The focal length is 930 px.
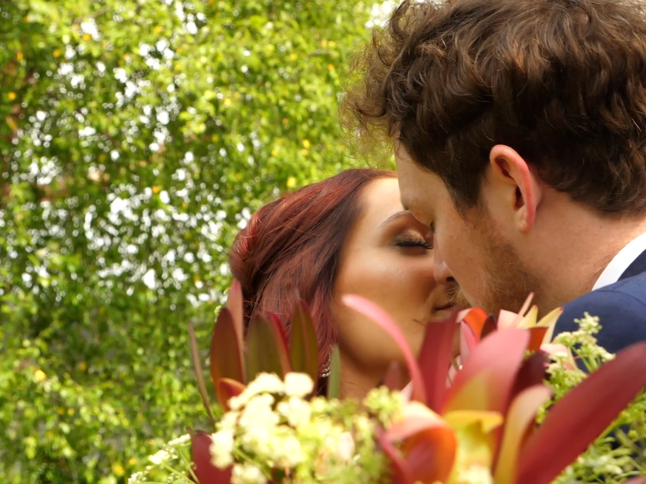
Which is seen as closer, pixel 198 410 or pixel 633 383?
pixel 633 383

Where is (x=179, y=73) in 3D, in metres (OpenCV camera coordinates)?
(-0.98, -1.15, 6.36)

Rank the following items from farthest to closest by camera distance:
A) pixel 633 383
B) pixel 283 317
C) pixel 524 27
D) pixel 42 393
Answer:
pixel 42 393 > pixel 283 317 > pixel 524 27 > pixel 633 383

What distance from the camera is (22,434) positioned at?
6.30 meters

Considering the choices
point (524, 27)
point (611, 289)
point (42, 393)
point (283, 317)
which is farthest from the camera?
point (42, 393)

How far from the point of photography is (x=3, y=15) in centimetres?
688

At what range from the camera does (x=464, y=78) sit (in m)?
2.13

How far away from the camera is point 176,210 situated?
22.4 feet

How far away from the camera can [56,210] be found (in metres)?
6.86

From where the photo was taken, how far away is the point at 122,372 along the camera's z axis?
697 cm

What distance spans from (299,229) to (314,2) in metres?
4.21

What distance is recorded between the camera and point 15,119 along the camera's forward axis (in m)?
6.99

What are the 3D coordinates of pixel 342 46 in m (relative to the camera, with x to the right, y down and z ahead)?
(0.15, -1.48, 7.01)

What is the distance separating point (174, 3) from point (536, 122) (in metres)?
4.98

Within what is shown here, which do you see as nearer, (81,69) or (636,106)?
(636,106)

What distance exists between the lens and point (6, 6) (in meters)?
6.71

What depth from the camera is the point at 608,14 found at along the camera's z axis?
2.14 metres

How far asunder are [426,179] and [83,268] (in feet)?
15.7

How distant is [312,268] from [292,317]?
7.54ft

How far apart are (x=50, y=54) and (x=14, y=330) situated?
1.95m

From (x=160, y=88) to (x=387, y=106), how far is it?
430 centimetres

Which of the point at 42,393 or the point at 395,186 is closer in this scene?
the point at 395,186

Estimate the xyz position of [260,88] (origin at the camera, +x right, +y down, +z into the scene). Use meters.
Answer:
(-0.45, -1.12, 6.79)
